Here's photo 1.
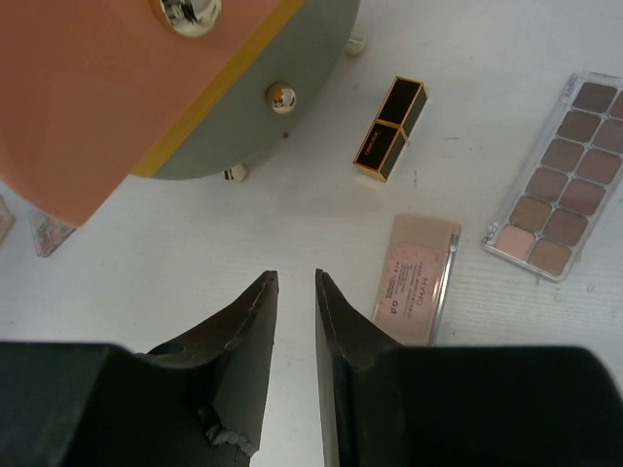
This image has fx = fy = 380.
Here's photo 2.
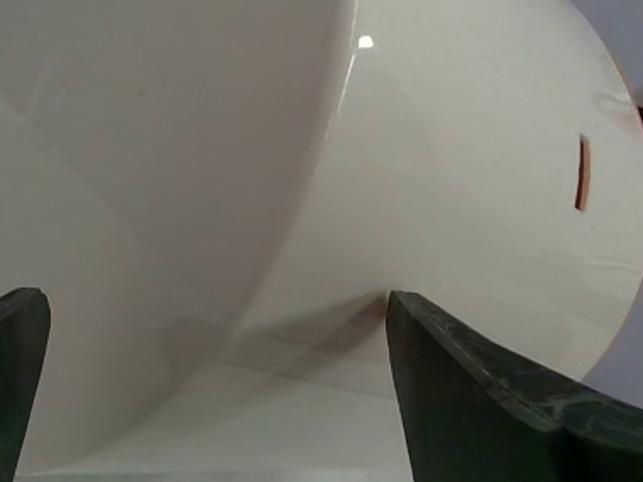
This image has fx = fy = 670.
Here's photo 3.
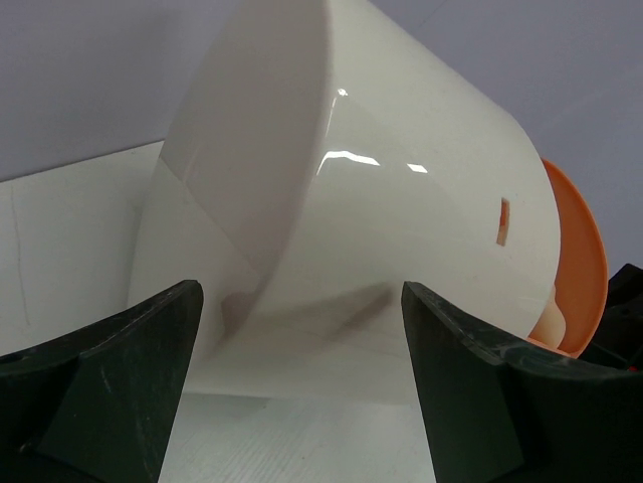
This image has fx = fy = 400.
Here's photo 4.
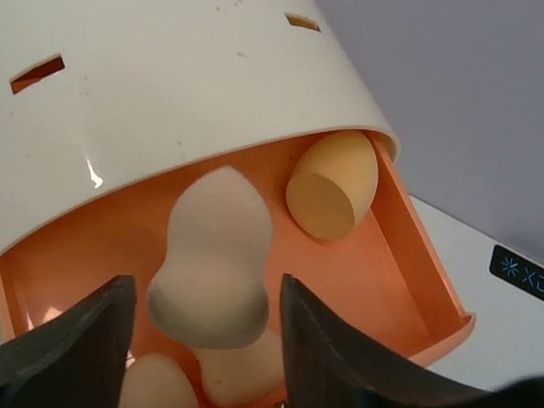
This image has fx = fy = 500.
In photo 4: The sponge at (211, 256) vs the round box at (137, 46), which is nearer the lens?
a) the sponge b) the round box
a
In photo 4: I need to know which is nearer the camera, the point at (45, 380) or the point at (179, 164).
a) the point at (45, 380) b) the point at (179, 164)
a
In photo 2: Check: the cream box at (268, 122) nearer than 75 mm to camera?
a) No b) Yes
a
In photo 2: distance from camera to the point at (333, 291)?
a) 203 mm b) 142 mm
b
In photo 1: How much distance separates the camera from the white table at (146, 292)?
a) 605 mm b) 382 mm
b
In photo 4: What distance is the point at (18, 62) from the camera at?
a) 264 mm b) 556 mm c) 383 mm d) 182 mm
d
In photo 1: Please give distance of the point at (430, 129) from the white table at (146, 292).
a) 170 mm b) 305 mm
b
